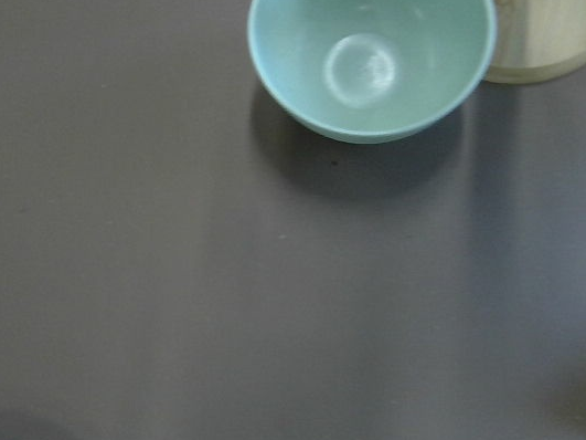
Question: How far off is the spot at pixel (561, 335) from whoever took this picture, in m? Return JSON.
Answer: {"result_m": 0.294}

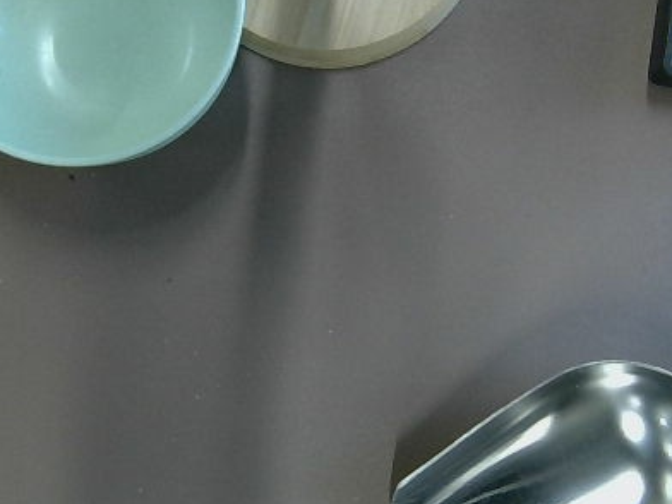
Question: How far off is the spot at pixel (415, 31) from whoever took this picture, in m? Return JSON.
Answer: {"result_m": 0.371}

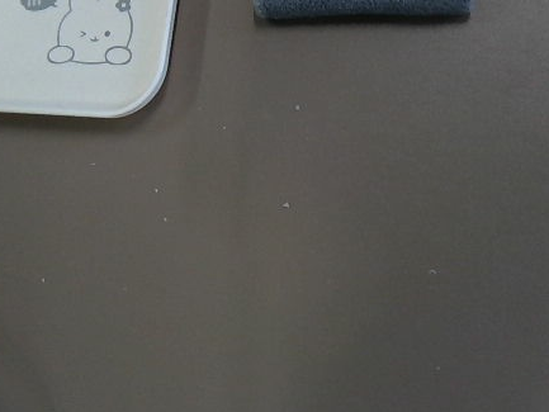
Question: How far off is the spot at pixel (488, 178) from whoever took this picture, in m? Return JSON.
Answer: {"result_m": 0.298}

